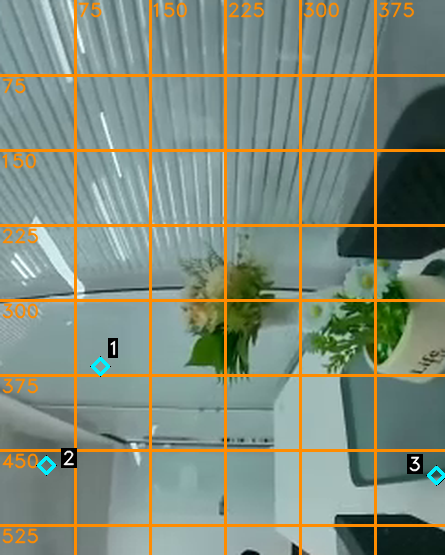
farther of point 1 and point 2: point 2
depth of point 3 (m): 0.21
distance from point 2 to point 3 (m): 4.08
